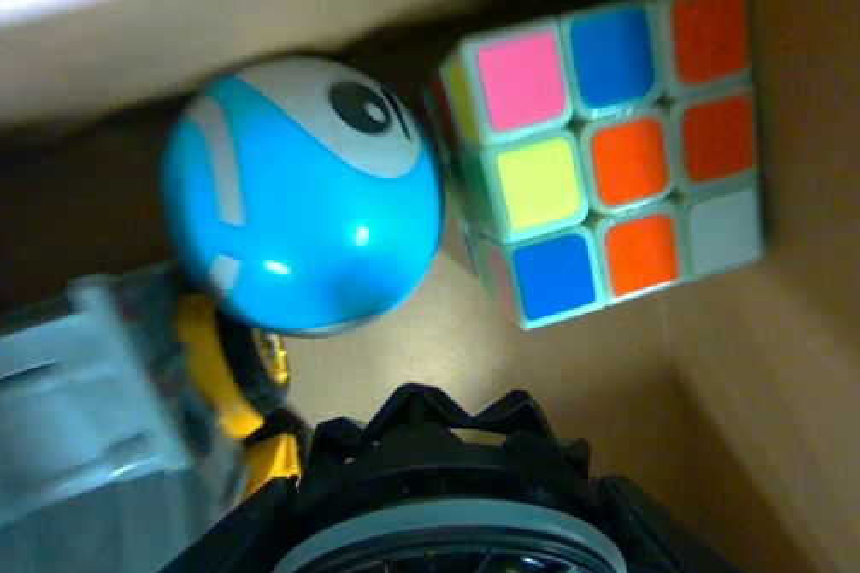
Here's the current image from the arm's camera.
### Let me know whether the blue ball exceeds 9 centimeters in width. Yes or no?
No.

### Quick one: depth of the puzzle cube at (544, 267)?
11.1 centimeters.

